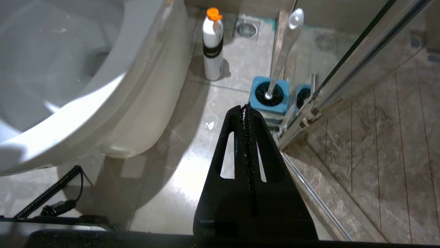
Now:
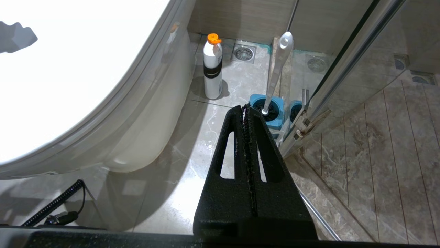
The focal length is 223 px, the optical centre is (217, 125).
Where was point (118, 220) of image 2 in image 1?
[117, 206]
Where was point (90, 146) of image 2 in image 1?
[79, 140]
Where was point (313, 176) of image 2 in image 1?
[317, 162]
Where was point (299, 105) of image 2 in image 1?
[307, 90]
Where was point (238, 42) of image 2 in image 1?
[240, 16]
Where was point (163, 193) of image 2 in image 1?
[162, 179]
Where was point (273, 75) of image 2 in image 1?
[279, 57]
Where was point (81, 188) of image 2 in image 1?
[78, 174]
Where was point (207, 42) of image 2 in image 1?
[207, 19]
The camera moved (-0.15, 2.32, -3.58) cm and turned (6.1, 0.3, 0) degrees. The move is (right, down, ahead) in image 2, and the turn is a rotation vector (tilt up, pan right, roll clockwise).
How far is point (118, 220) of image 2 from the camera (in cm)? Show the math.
Match in image 1: (117, 206)
Lens distortion: small
Without the rotation = (117, 206) rotated by (-6.1, -0.3, 0) degrees = (111, 234)
Shift in y = 234 - 220 = 14 px
Pixels from centre = 234 - 125 = 109 px
Depth = (focal length × move down - pixels from centre × move ahead) / shift = (223 × 2.32 - 109 × (-3.58)) / 14 = (517.36 - (-390.22)) / 14 = 907.58 / 14 = 64.8 cm
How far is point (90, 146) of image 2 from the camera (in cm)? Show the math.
Match in image 1: (79, 140)
Lens distortion: small
Without the rotation = (79, 140) rotated by (-6.1, -0.3, 0) degrees = (76, 164)
Shift in y = 164 - 146 = 18 px
Pixels from centre = 164 - 125 = 39 px
Depth = (focal length × move down - pixels from centre × move ahead) / shift = (223 × 2.32 - 39 × (-3.58)) / 18 = (517.36 - (-139.62)) / 18 = 656.98 / 18 = 36.5 cm
